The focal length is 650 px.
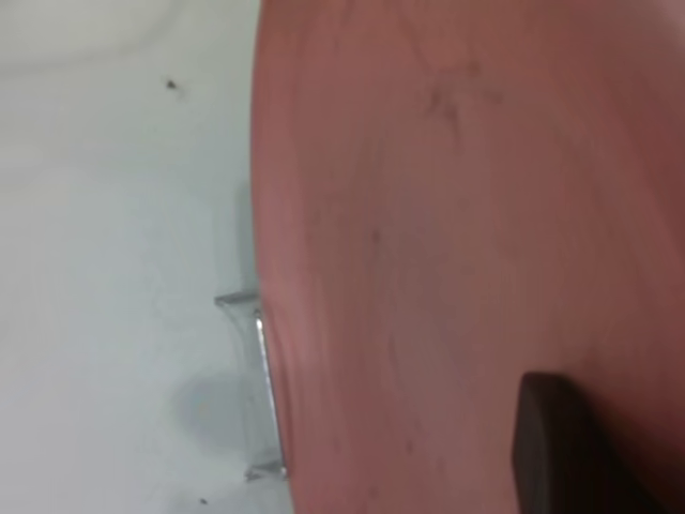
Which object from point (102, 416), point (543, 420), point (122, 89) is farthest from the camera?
point (122, 89)

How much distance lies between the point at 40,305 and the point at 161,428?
8.4 cm

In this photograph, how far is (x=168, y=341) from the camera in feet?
1.083

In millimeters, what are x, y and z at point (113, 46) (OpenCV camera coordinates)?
(-119, -115, 351)

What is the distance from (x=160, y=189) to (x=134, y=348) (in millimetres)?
84

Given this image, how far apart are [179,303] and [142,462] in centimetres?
7.8

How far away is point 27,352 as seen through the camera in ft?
1.025

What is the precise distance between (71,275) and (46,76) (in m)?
0.105

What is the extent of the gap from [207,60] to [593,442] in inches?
12.51

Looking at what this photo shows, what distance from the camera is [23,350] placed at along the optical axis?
1.024ft

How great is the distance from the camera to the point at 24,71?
1.102 feet

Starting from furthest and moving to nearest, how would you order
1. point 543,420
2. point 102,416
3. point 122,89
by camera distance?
point 122,89, point 102,416, point 543,420

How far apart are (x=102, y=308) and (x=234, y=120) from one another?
123 millimetres

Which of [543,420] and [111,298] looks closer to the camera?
[543,420]

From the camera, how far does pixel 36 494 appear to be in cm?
30.2

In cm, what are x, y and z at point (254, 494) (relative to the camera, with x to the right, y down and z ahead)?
(-4.1, 11.6, 32.7)

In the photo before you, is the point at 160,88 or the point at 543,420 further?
the point at 160,88

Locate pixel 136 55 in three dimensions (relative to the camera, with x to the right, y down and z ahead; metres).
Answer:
(-0.108, -0.112, 0.353)

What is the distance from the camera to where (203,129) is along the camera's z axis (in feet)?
1.165

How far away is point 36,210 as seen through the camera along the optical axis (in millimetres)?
325

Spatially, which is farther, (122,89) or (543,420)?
(122,89)

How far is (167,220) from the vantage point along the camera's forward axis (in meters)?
0.341

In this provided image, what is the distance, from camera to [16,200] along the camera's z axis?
0.324 metres
